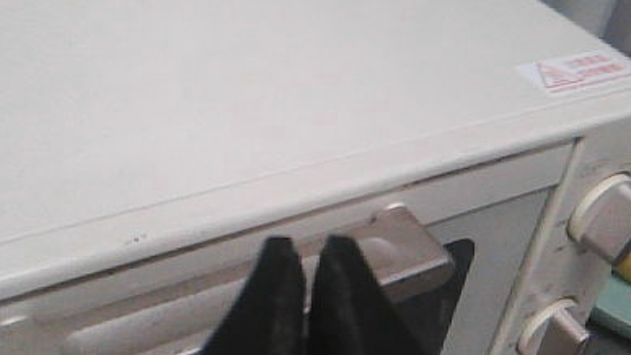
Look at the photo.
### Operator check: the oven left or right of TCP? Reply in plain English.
Left, I think.

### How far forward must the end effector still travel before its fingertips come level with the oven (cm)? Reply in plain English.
The oven: 11.9 cm.

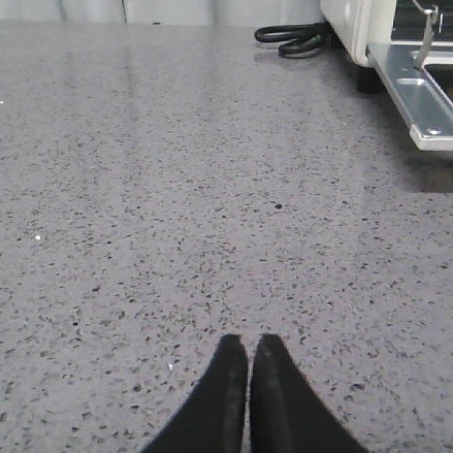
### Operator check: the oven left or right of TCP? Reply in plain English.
Right, I think.

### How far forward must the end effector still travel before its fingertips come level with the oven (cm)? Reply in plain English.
The oven: 28.2 cm.

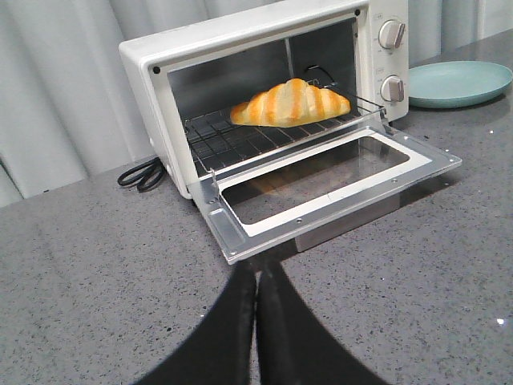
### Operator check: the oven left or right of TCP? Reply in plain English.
Right, I think.

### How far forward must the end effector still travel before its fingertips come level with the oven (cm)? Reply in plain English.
The oven: 39.7 cm.

